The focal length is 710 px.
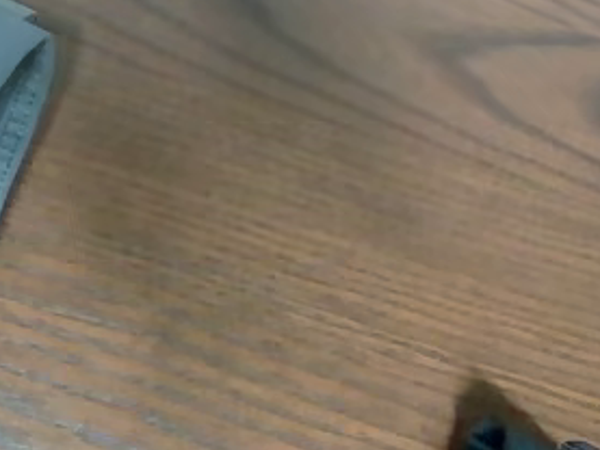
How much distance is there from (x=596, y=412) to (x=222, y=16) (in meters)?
0.266

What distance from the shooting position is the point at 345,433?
0.318 metres

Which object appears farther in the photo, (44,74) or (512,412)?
(512,412)

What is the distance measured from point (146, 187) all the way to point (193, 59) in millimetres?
68

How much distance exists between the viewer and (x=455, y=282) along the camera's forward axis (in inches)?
13.84

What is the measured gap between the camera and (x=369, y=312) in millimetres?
334

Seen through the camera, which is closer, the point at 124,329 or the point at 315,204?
the point at 124,329

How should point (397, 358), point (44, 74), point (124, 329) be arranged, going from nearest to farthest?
1. point (44, 74)
2. point (124, 329)
3. point (397, 358)

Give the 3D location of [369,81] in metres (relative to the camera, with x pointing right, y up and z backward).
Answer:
(0.033, 0.072, -0.362)

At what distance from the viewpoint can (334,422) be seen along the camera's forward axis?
1.039 feet

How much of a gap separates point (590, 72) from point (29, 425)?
0.339 metres

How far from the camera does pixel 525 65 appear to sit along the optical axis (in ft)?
1.288

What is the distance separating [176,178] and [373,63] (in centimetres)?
12.0

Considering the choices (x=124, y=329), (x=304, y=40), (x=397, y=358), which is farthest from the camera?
(x=304, y=40)

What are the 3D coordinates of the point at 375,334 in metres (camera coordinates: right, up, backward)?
(0.034, -0.051, -0.333)

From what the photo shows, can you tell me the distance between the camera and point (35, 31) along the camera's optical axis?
0.253m

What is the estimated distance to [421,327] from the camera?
0.340 m

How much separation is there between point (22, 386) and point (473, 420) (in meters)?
0.204

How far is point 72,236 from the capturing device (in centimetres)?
29.8

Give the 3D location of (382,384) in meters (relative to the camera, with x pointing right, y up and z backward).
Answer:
(0.036, -0.073, -0.328)

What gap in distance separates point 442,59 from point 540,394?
0.175 m

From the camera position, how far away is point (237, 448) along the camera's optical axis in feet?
0.987
